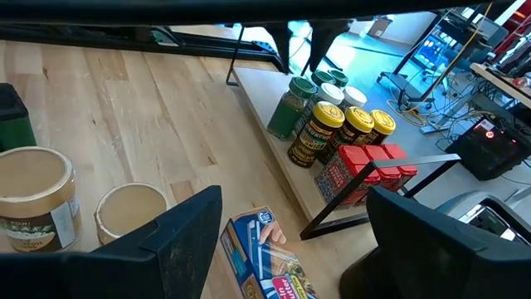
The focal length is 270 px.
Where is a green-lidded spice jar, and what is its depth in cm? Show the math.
Location: (301, 90)
Opposite edges: (274, 135), (307, 80)
Size in the image = √((307 - 274)² + (135 - 80)²) = 64 px
Actual size ≈ 11.3 cm
Depth = focal length · actual size / size in the image = 270 · 11.3 / 64 = 47.7 cm
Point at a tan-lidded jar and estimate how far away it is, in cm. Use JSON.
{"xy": [131, 204], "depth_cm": 24.1}
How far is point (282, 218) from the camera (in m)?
0.43
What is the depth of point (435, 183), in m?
2.28
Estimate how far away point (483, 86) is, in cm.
286.9
